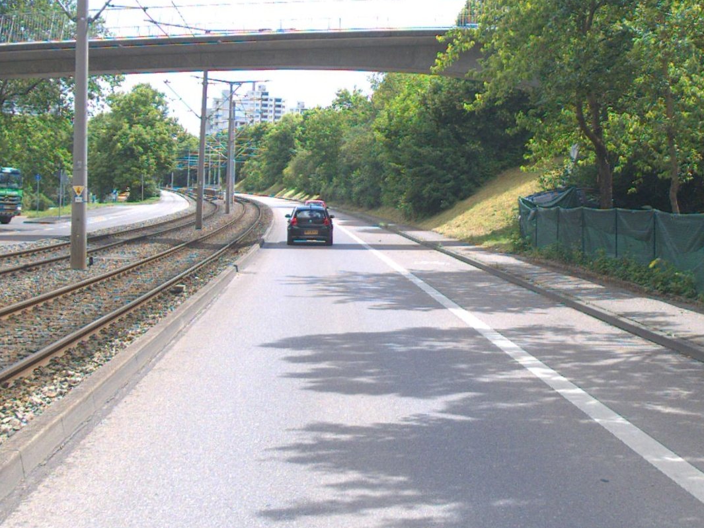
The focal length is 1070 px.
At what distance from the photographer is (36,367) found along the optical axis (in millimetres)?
10523

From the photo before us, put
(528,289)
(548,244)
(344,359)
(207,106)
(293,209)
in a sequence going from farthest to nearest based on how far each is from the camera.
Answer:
(207,106) → (293,209) → (548,244) → (528,289) → (344,359)

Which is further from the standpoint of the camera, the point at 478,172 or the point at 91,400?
the point at 478,172

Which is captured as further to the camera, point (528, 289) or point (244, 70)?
point (244, 70)

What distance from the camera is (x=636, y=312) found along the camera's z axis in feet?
50.8

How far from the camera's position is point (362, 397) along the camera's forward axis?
29.8 feet

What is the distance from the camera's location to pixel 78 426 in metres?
7.47

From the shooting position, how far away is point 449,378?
397 inches

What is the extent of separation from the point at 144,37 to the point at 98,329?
3259 centimetres

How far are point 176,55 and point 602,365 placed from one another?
32523 millimetres

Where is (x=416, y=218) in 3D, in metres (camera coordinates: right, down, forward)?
(3.83, -2.56, 63.09)

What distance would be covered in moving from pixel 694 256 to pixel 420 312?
15.3ft

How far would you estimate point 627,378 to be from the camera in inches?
402

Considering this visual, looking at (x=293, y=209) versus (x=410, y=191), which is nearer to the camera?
(x=293, y=209)

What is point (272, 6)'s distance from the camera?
40.1 meters

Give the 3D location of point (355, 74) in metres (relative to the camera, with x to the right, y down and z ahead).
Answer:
(0.14, -7.20, 42.30)

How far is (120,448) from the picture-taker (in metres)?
7.05

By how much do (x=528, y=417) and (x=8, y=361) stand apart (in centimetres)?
609

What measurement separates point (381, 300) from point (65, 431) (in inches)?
459

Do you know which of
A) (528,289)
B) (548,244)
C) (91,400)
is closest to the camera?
(91,400)

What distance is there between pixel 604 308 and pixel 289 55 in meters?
27.1

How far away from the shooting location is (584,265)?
79.5 ft

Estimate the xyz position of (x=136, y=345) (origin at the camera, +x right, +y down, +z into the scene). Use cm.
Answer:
(-228, 82, 1140)
